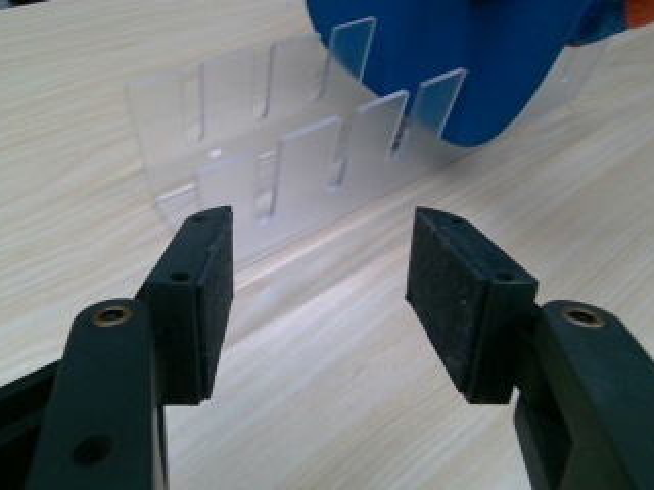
Which sits closer to the camera, the blue dish at [462, 62] or the rack at [291, 162], in this frame? -> the rack
I'd like the distance from the camera to the spot at [307, 454]. Measure in centimetres. -> It's about 16.0 cm away.
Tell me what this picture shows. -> A black two-fingered gripper is open in front of a clear slotted rack holding a rounded blue object on a pale wood-grain surface.
Work out how far the rack at [291, 162] is from the blue dish at [462, 62]. Measure in centimetres. -> Estimated: 10.8 cm.
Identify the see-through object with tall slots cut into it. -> It looks like a clear plastic rack with slotted panels.
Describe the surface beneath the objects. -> It is a pale surface with a light wood-grain pattern.
